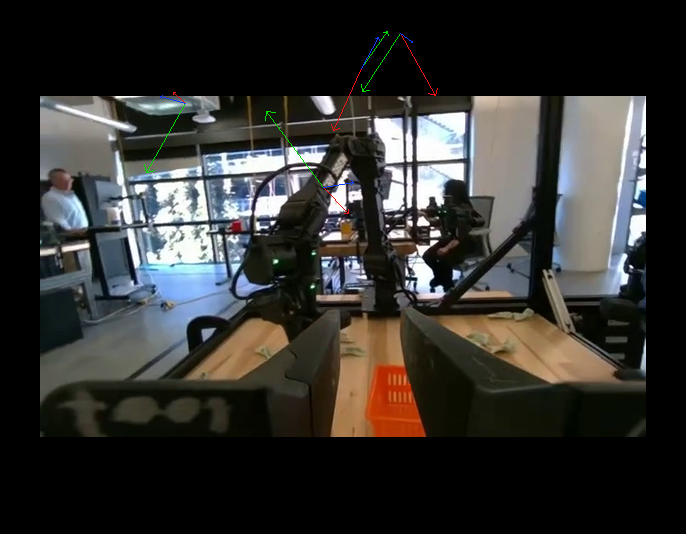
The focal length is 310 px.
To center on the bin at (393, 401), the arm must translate right.
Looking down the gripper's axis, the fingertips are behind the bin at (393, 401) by 244 millimeters.
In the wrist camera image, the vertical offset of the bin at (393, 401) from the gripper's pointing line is 265 millimeters down.
